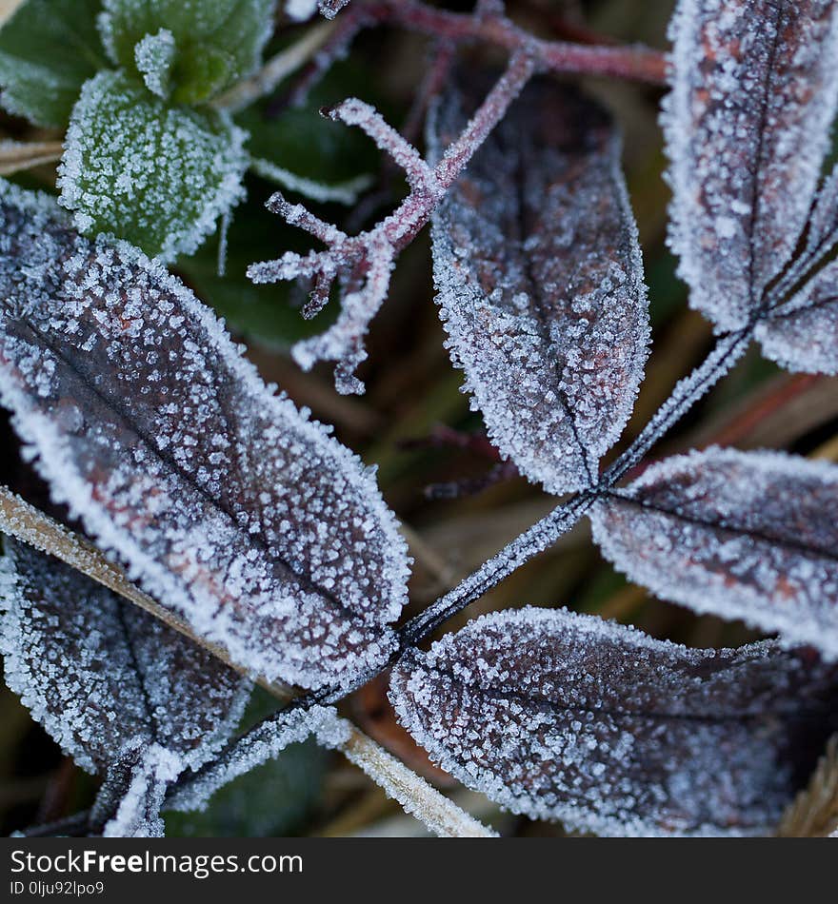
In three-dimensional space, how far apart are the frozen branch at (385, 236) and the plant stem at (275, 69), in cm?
about 3.2 cm
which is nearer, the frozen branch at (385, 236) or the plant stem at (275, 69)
the frozen branch
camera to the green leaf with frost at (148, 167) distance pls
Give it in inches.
about 5.1 in
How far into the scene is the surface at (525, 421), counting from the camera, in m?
about 0.124 m
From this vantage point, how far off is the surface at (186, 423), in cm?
about 12.3 cm
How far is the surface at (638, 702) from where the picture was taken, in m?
about 0.133 m
